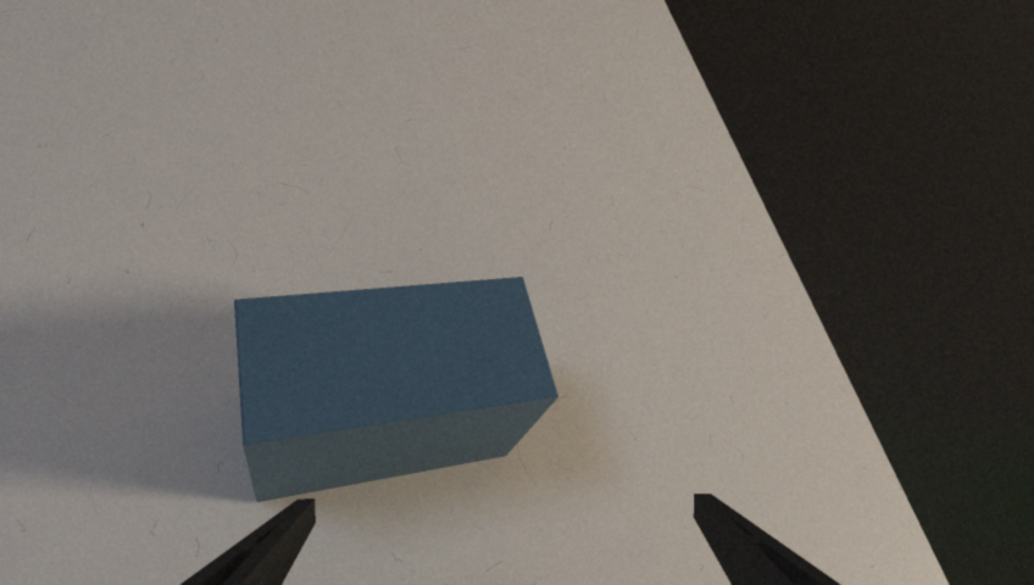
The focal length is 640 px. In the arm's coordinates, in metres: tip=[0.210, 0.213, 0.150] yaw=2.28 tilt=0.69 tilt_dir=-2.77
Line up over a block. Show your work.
Block: pixel (385, 382)
Going straight down, the gripper lands at: (435, 568)
Gap right in the image ≈ -0.028 m
Gap up in the image ≈ 0.043 m
Image right, in the arm's axes = (cos(yaw), sin(yaw)) = (cos(2.28), sin(2.28)) = (-0.651, 0.759)
Image up, in the arm's axes = (-sin(yaw), cos(yaw)) = (-0.759, -0.651)
Move = gap right * image right + gap up * image up = -0.028 * (-0.651, 0.759) + 0.043 * (-0.759, -0.651) = (-0.014, -0.049) m
Goal = tip + move = (0.210, 0.213) + (-0.014, -0.049) = (0.196, 0.164) m
Length of the move = sqrt((-0.014)^2 + (-0.049)^2) = 0.051 m
Lined up before the move (within 0.02 m)? 0.051 >= 0.02, so no
